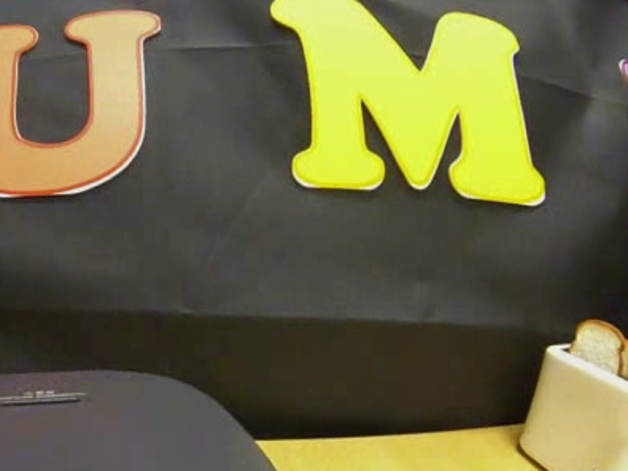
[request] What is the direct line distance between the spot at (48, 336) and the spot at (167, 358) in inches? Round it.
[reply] 6 inches
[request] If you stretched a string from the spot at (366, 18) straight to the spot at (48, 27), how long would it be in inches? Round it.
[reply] 16 inches
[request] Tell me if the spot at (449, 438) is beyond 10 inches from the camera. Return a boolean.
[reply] true
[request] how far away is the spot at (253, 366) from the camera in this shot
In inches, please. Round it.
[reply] 23 inches
